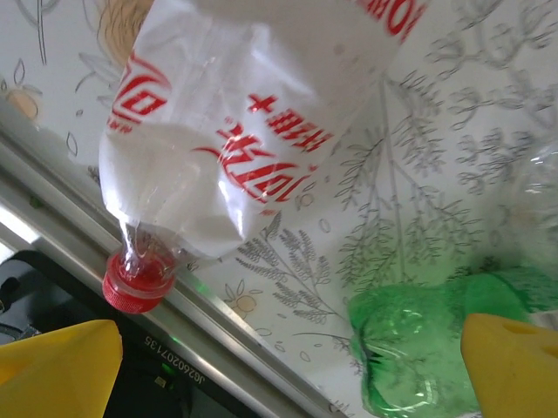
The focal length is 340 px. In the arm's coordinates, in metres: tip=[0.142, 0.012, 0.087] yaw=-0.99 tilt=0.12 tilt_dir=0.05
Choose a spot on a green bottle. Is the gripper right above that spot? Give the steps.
Green bottle: pixel (407, 326)
Spot straight below the gripper: (276, 224)
Gap right in the picture ≈ 0.055 m
Gap up in the picture ≈ -0.036 m
Picture right, in the arm's axes = (cos(yaw), sin(yaw)) = (cos(-0.99), sin(-0.99)) = (0.549, -0.836)
Picture up, in the arm's axes = (-sin(yaw), cos(yaw)) = (0.836, 0.549)
Move = gap right · picture right + gap up · picture up = 0.055 · (0.549, -0.836) + (-0.036) · (0.836, 0.549) = (0.000, -0.066) m
New position = tip + move = (0.142, 0.012) + (0.000, -0.066) = (0.142, -0.054) m
Distance to move = √(0.000² + (-0.066)²) = 0.066 m
Lined up (within 0.02 m)? 0.066 ≥ 0.02, so no
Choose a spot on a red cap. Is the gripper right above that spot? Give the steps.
Red cap: pixel (136, 293)
Spot straight below the gripper: (276, 224)
Gap right in the picture ≈ -0.065 m
Gap up in the picture ≈ -0.022 m
Picture right, in the arm's axes = (cos(yaw), sin(yaw)) = (cos(-0.99), sin(-0.99)) = (0.549, -0.836)
Picture up, in the arm's axes = (-sin(yaw), cos(yaw)) = (0.836, 0.549)
Move = gap right · picture right + gap up · picture up = -0.065 · (0.549, -0.836) + (-0.022) · (0.836, 0.549) = (-0.054, 0.042) m
New position = tip + move = (0.142, 0.012) + (-0.054, 0.042) = (0.088, 0.054) m
Distance to move = √((-0.054)² + 0.042²) = 0.068 m
Lined up (within 0.02 m)? 0.068 ≥ 0.02, so no
